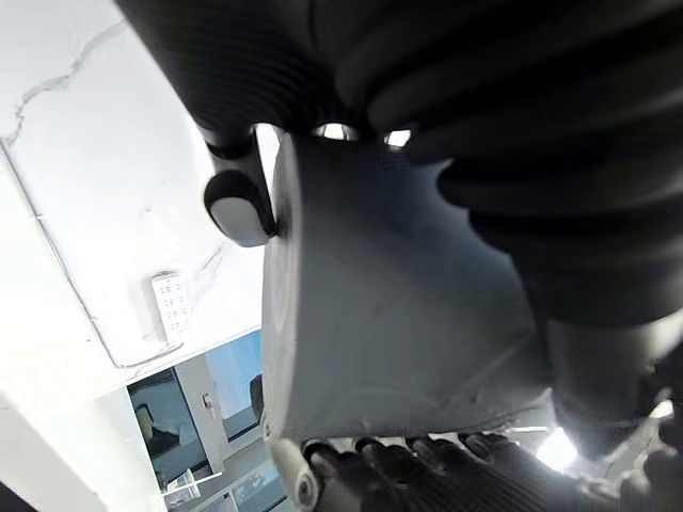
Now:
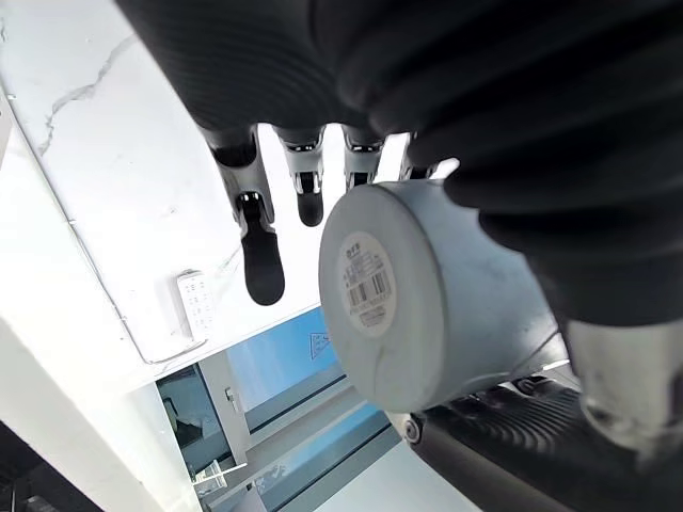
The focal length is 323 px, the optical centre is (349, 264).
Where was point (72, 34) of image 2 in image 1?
[47, 23]
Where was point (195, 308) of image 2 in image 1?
[171, 311]
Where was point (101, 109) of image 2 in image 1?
[75, 101]
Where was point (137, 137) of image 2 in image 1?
[112, 131]
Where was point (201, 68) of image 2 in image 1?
on the gripper
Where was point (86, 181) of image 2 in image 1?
[57, 175]
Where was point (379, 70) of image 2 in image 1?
on the gripper
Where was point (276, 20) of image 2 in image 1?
on the gripper
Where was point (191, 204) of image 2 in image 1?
[168, 203]
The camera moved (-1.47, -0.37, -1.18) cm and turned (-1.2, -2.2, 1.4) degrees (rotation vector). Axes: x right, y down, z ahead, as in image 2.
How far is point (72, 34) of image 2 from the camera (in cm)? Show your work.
Match in image 1: (47, 23)
Lens distortion: too large to triangulate
Depth ≈ 49.8 cm
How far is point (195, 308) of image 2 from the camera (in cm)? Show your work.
Match in image 1: (171, 311)
Lens distortion: small
With the camera's turn undone = (171, 311) rotated by (1.2, 2.2, -1.4) degrees = (188, 307)
Parallax in x = 188 - 195 = -7 px, too small to triangulate
Depth ≈ 88.6 cm
